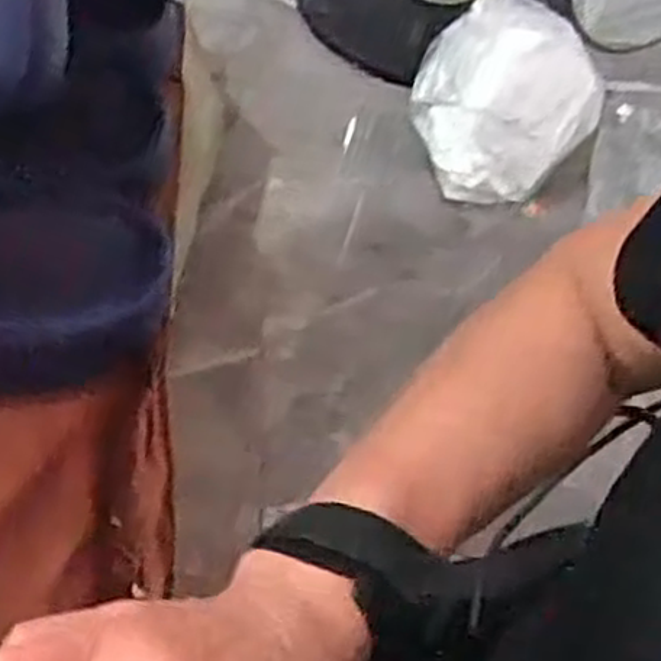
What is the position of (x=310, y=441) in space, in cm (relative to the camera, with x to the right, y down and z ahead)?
(-2.7, 14.1, 130.1)

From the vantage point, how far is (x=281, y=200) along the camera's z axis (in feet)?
4.683

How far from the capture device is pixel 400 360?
130.2 cm

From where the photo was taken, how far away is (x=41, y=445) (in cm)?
48.1

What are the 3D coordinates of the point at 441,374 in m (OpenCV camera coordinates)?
(0.044, 0.019, 0.435)

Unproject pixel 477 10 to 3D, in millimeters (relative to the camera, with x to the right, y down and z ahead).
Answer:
(186, -417, 1453)

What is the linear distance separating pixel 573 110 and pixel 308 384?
505mm

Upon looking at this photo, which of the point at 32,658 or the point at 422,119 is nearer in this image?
the point at 32,658

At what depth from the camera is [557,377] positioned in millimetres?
425

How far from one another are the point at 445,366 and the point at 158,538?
0.499ft

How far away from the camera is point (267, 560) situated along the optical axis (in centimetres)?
37.3

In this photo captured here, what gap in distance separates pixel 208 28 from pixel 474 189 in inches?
20.21

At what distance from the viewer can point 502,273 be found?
141.7 centimetres

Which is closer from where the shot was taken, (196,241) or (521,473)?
(521,473)

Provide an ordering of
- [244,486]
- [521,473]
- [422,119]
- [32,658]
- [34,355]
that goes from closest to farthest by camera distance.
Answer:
[32,658], [521,473], [34,355], [244,486], [422,119]

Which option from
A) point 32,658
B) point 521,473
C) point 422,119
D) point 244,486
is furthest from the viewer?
point 422,119

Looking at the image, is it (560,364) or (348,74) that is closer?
(560,364)

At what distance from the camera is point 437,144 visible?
1.401 meters

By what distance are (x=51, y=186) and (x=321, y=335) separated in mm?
794

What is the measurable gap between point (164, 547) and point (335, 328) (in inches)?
32.33

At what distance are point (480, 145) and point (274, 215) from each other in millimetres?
277

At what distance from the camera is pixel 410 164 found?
1.470 meters

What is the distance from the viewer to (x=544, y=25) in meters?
1.429
